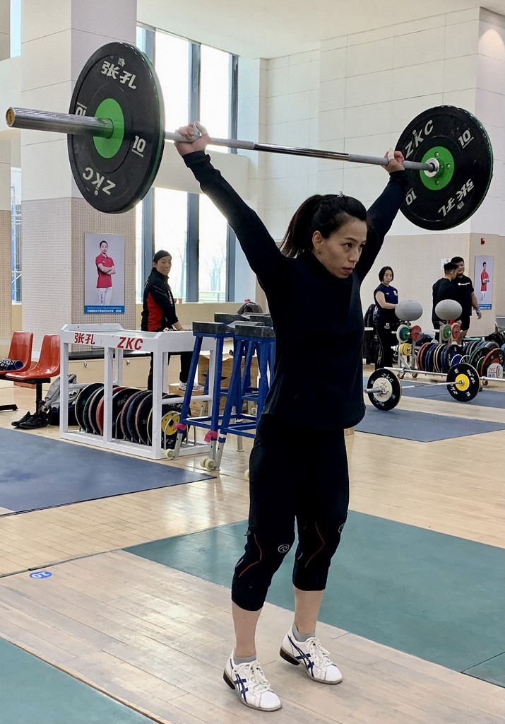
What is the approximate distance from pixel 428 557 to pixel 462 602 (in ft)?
1.56

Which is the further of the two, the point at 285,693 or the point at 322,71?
the point at 322,71

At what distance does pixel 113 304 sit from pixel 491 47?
666 centimetres

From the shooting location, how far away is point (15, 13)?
10.9m

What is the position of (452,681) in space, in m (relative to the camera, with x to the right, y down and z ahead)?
(0.55, 0.88, 2.26)

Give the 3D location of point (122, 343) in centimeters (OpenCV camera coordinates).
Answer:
(-85, -12, 535)

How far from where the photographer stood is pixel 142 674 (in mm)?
2264

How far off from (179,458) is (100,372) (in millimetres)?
2957

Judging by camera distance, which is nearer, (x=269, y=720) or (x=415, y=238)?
(x=269, y=720)

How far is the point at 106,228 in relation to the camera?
8.16 metres

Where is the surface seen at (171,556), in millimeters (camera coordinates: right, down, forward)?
(-323, 781, 3291)

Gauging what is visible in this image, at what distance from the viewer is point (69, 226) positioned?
7934 millimetres

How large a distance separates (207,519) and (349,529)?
2.19 feet

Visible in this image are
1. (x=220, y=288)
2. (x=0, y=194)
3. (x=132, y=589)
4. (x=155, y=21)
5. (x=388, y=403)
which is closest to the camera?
(x=132, y=589)

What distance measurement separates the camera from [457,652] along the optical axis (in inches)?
96.7

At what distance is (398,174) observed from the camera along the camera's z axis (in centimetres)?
266

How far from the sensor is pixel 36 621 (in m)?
2.61

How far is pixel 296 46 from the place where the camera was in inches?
520

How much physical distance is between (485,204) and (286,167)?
3682mm

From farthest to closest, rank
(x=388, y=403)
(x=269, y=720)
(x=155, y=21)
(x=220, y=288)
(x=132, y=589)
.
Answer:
(x=220, y=288) → (x=155, y=21) → (x=388, y=403) → (x=132, y=589) → (x=269, y=720)

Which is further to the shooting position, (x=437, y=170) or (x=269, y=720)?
(x=437, y=170)

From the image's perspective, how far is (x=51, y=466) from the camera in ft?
16.0

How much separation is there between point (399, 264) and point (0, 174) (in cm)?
568
